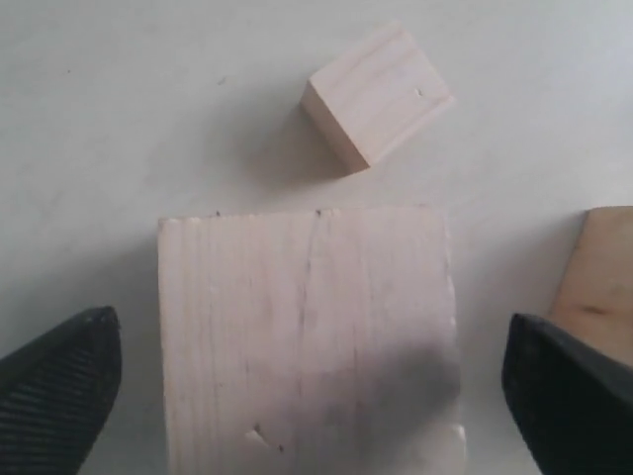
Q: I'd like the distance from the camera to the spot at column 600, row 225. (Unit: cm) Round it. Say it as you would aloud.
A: Twenty-one centimetres
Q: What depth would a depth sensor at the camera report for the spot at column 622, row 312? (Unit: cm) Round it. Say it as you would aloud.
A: Eighteen centimetres
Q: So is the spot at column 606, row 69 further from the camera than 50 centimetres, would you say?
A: No
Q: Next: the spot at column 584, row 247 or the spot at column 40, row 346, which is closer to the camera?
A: The spot at column 40, row 346
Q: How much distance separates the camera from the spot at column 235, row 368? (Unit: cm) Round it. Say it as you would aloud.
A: Thirteen centimetres
